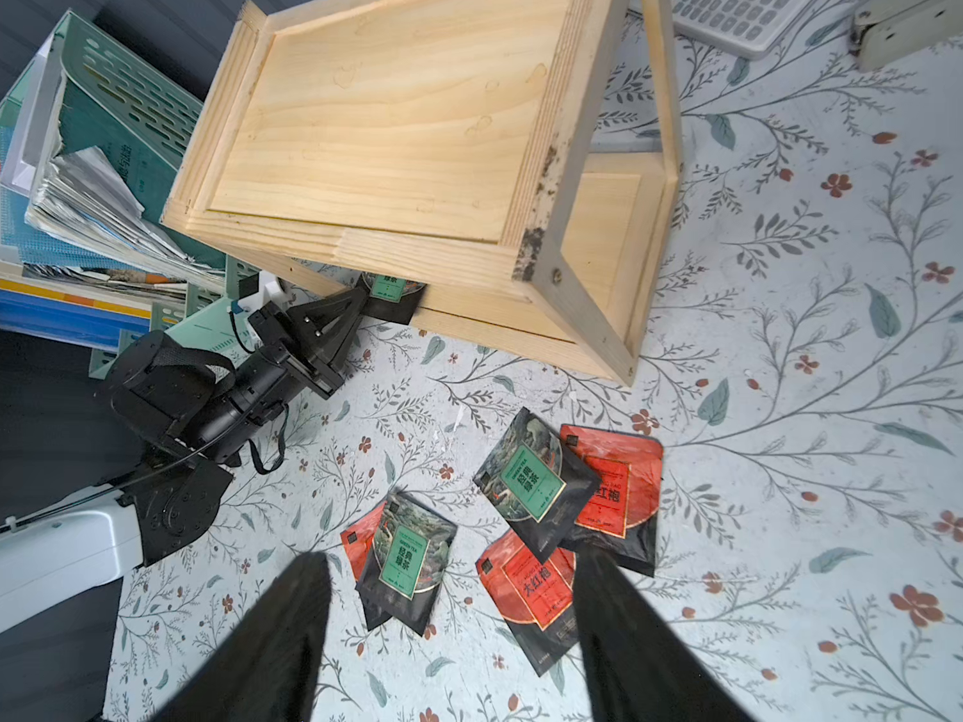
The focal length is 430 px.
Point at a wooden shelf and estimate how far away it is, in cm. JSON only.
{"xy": [391, 121], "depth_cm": 24.2}
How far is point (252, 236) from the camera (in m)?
0.282
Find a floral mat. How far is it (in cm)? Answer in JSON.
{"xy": [857, 352], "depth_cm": 28.1}
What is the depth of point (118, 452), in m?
0.681
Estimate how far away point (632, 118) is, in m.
0.406
